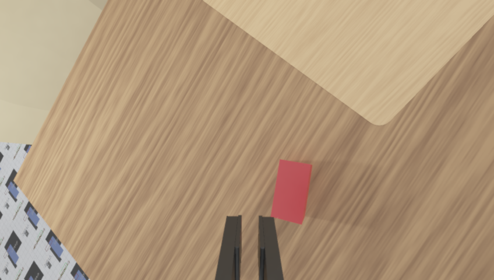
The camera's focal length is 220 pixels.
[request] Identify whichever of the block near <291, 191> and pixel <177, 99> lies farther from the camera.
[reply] I'd go with pixel <177, 99>.
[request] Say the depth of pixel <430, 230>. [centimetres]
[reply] It's 19.8 centimetres away.
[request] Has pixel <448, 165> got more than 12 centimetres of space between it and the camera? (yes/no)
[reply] Yes
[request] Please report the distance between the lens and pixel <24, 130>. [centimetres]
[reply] Close to 52.7 centimetres.
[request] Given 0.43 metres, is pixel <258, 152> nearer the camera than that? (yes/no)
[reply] Yes
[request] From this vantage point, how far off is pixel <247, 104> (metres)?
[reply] Estimated at 0.272 metres.
